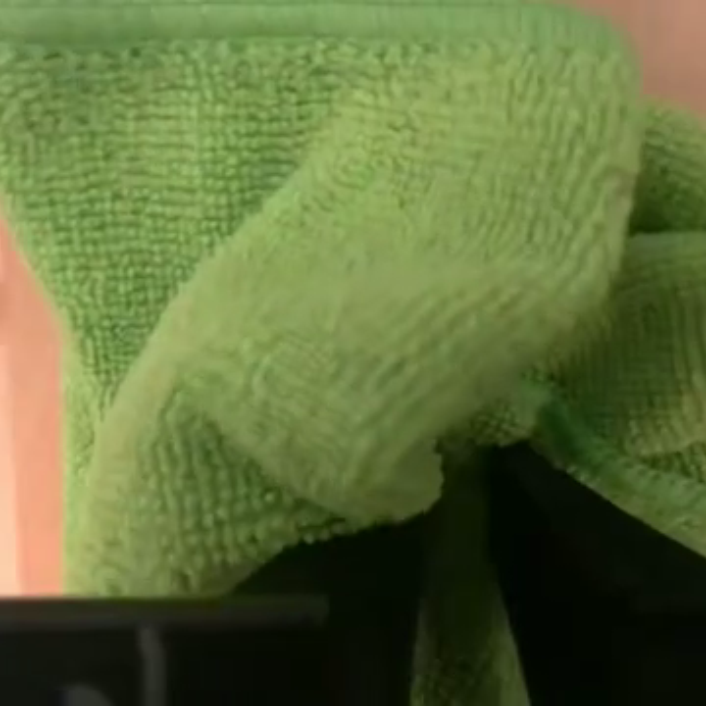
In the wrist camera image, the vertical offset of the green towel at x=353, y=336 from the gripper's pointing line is 32 mm up.
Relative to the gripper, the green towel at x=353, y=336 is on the left.
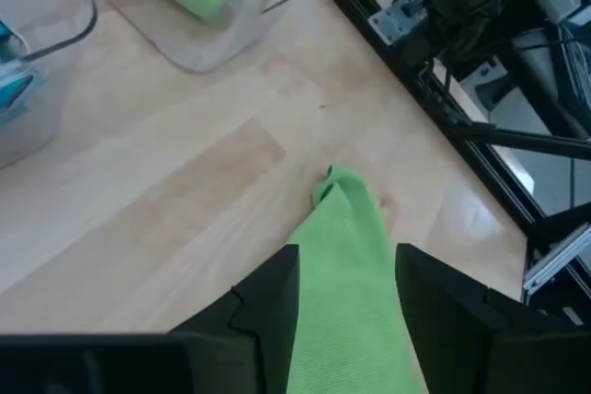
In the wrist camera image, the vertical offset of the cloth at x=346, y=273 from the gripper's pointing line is 123 mm down.
